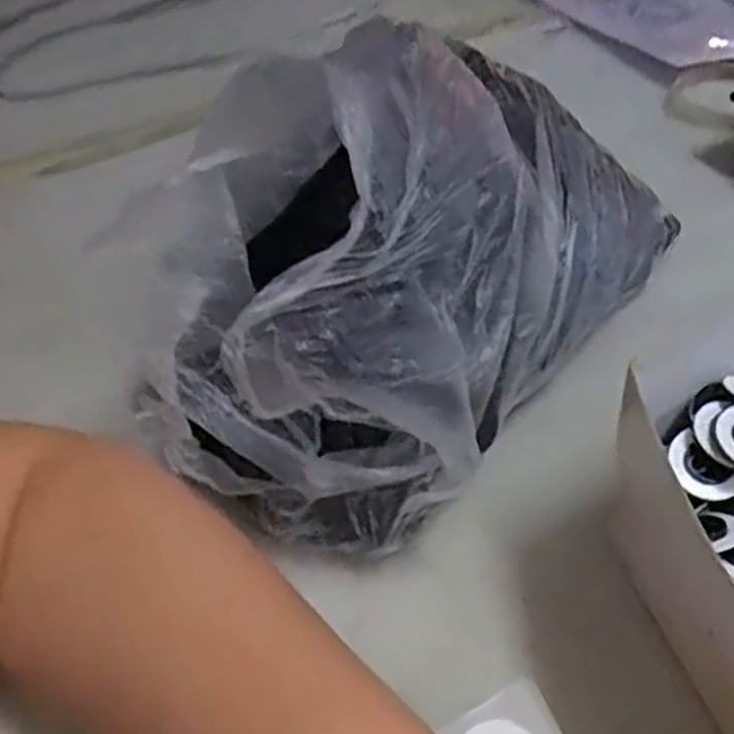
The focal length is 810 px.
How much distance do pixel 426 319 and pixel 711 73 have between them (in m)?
0.427

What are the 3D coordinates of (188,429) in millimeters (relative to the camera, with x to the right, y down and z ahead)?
(-72, 25, 333)

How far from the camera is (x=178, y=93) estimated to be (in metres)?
0.787

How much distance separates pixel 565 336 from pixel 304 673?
0.649ft

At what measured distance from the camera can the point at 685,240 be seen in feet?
1.623

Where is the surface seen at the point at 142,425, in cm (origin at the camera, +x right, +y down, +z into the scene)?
(-9.2, 2.4, 33.5)

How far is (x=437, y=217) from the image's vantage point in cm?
25.6

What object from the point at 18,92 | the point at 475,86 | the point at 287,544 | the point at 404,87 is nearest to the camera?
the point at 404,87

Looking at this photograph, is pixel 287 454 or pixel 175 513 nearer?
pixel 175 513

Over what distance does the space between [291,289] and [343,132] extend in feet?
0.170

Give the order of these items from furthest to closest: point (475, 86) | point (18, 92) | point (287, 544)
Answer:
1. point (18, 92)
2. point (287, 544)
3. point (475, 86)

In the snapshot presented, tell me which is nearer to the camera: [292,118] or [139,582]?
[139,582]

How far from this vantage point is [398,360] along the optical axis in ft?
0.857

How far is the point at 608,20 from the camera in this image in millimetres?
656

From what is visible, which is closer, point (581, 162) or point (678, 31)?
point (581, 162)

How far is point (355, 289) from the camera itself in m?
0.251

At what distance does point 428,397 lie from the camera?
0.270 m

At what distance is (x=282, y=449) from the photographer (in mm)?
315

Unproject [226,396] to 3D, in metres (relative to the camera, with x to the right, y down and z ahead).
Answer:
(-0.056, 0.012, 0.324)

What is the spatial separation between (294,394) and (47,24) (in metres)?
0.787

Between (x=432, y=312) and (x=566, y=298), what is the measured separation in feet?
0.345

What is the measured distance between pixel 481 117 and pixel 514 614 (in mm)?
186

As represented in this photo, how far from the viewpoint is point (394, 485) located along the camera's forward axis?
31.7cm
